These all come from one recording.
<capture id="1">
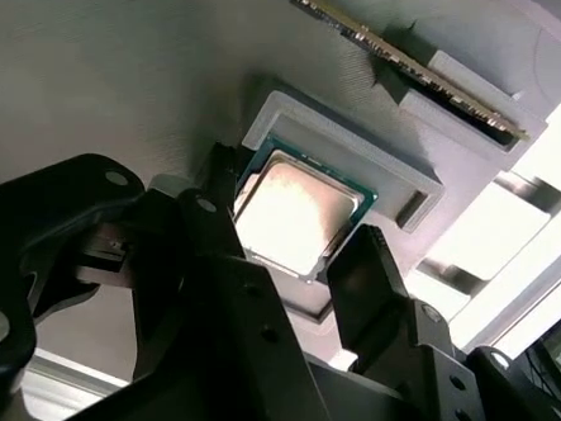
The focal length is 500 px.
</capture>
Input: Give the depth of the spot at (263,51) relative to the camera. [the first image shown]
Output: 13.8 cm.
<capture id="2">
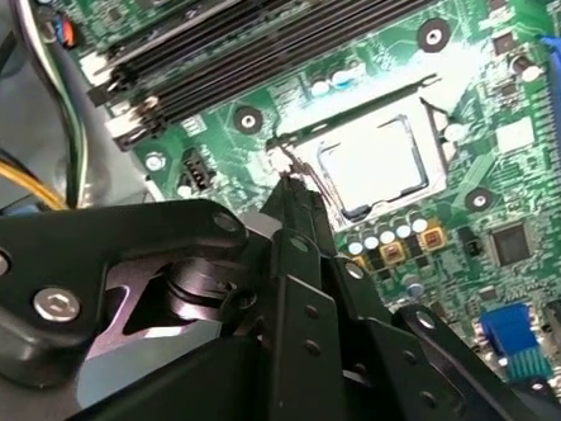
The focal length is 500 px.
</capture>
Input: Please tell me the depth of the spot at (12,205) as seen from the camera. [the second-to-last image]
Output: 8.7 cm from the camera.
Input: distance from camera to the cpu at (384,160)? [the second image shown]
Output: I'd estimate 20.9 cm.
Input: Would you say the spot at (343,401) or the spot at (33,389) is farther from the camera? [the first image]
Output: the spot at (33,389)
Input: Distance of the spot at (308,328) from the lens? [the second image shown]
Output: The depth is 8.8 cm.
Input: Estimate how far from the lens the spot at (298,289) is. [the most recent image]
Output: Looks like 9.9 cm.
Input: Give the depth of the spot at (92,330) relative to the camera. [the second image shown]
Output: 7.1 cm, roughly.
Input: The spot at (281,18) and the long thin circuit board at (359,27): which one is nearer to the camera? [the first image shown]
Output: The nearer one is the long thin circuit board at (359,27).
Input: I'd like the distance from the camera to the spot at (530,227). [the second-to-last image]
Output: Somewhere near 17.6 cm.
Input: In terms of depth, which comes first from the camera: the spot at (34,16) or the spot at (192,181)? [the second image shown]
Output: the spot at (34,16)
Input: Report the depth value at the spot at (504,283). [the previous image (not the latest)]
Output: Close to 18.8 cm.
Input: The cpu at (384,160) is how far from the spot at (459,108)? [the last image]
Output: Roughly 3.5 cm.
